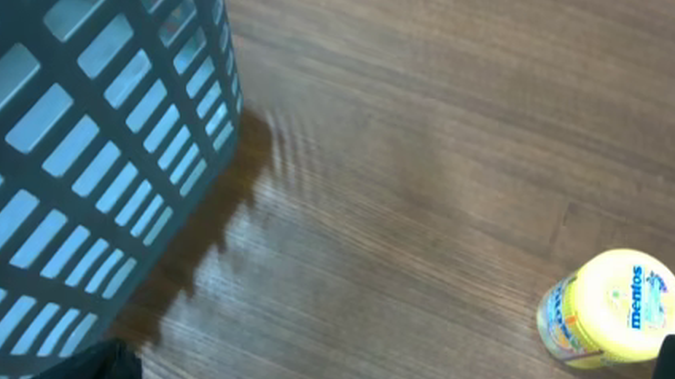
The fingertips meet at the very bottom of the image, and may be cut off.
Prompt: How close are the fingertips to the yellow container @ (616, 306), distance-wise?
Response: The gap is 20.2 centimeters.

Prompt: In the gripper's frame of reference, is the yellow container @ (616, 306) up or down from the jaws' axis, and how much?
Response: Shift 9.9 centimeters down.

